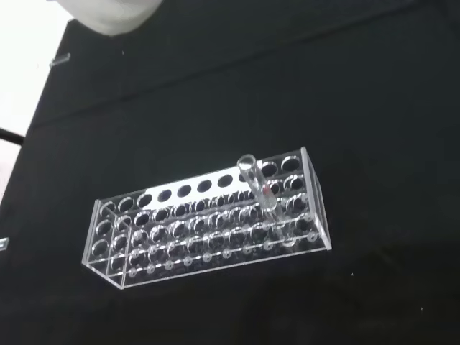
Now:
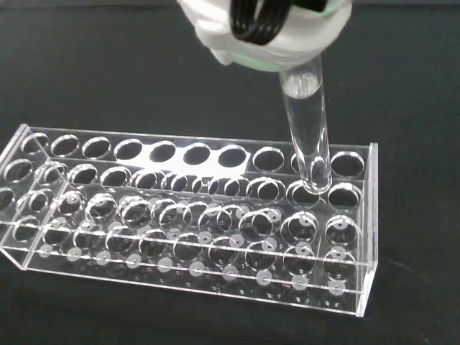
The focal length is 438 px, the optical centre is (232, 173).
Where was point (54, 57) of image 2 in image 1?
[88, 146]
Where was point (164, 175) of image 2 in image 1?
[189, 204]
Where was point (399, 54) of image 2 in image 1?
[319, 72]
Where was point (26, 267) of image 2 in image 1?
[124, 286]
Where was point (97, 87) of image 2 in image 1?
[125, 158]
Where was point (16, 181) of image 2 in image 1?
[104, 234]
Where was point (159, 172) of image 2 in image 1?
[186, 202]
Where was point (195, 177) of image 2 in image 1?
[208, 199]
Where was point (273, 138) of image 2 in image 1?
hidden
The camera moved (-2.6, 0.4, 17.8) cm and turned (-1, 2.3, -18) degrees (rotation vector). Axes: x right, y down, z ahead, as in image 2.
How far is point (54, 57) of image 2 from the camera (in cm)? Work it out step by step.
In image 1: (88, 146)
Lens distortion: small
Corrected for the turn = (88, 146) rotated by (1, -2.3, 18) degrees = (85, 91)
Disparity in y = 91 − 57 = 34 px
Pixels from centre = 91 − 173 = -82 px
Depth = (focal length × move down − pixels from centre × move ahead) ÷ disparity = (438 × 0.4 − (-82) × 17.8) ÷ 34 = (175.2 − (-1459.6)) ÷ 34 = 1634.8 ÷ 34 = 48.1 cm
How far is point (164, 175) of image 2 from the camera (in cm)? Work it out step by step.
In image 1: (189, 204)
Lens distortion: small
Corrected for the turn = (189, 204) rotated by (1, -2.3, 18) degrees = (165, 179)
Disparity in y = 179 − 175 = 4 px, too small to triangulate
Depth by eye ≈ 28.5 cm
